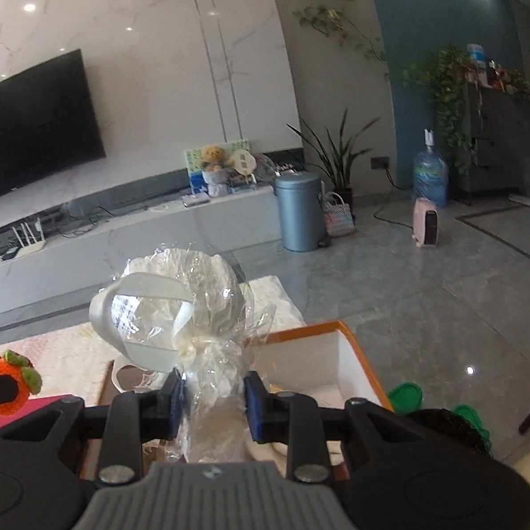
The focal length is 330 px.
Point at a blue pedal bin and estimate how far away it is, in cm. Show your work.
Pixel: (298, 211)
Edges: (278, 214), (322, 209)
Size in pixels = √((322 - 278)² + (214 - 209)²) = 44 px
Real size ≈ 22.8 cm
Depth = focal length · real size / size in pixels = 330 · 22.8 / 44 = 171.0 cm
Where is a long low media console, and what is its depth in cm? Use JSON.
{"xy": [87, 253], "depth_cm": 173.8}
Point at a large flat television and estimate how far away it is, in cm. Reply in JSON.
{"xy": [12, 132], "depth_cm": 144.0}
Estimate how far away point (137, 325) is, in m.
0.141
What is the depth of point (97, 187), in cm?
180.6
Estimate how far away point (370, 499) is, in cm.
4.9
